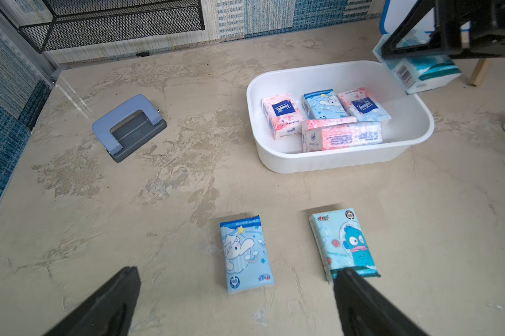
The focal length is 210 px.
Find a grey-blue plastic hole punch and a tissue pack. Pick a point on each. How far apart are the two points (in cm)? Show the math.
Grey-blue plastic hole punch: at (122, 141), depth ≈ 35.0 cm
Tissue pack: at (341, 240), depth ≈ 23.5 cm
Difference in the image plane ≈ 33.4 cm
Depth difference = 35.0 - 23.5 = 11.5 cm
Total distance = sqrt(difference in the image plane^2 + depth difference^2) = sqrt(33.4^2 + 11.5^2) = 35.3 cm
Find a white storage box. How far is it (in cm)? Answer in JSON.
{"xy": [408, 129], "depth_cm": 30.4}
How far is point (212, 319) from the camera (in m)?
0.228
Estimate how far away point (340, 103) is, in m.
0.337
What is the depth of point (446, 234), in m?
0.257
